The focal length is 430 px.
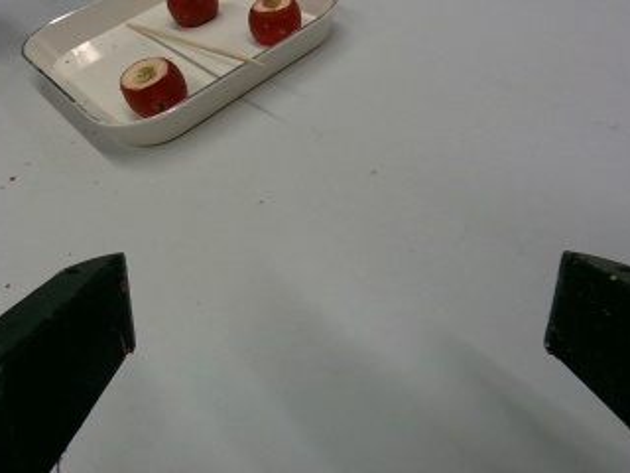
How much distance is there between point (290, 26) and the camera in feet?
0.76

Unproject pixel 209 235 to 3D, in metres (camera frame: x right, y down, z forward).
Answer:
(-0.041, 0.000, 0.164)

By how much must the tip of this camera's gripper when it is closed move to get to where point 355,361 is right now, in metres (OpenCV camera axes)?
(0.007, 0.031, 0.014)

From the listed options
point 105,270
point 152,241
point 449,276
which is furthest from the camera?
point 152,241

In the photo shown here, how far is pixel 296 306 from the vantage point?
0.461ft

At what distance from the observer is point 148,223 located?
171 millimetres

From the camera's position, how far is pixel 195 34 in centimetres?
25.9

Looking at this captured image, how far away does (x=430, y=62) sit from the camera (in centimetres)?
21.5

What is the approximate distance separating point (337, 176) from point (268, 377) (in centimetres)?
8.5

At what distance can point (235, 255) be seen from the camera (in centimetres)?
15.6

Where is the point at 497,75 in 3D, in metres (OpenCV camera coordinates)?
(0.085, -0.075, 0.202)

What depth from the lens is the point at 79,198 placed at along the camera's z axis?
0.610 ft

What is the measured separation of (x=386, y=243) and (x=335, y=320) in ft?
0.11

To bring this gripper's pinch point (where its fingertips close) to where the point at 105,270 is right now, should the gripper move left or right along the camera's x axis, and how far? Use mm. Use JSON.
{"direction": "left", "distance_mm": 43}

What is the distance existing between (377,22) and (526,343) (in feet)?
0.64

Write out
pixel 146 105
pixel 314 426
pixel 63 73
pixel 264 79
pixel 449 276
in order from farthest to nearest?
pixel 63 73 → pixel 264 79 → pixel 146 105 → pixel 449 276 → pixel 314 426

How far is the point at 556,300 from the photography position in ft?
0.28

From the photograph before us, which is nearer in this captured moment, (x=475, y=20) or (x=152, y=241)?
(x=152, y=241)

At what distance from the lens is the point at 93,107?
0.738ft

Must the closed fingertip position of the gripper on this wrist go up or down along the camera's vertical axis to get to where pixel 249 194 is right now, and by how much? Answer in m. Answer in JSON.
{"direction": "up", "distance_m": 0.024}

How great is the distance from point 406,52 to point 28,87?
0.734 feet

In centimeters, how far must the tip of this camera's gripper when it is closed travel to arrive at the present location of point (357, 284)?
3.3

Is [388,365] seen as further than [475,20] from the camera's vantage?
No

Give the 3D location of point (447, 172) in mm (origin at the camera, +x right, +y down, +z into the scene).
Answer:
(52, -25, 169)

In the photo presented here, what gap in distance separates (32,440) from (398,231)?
0.12 metres

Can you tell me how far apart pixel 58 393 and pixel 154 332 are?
80 mm
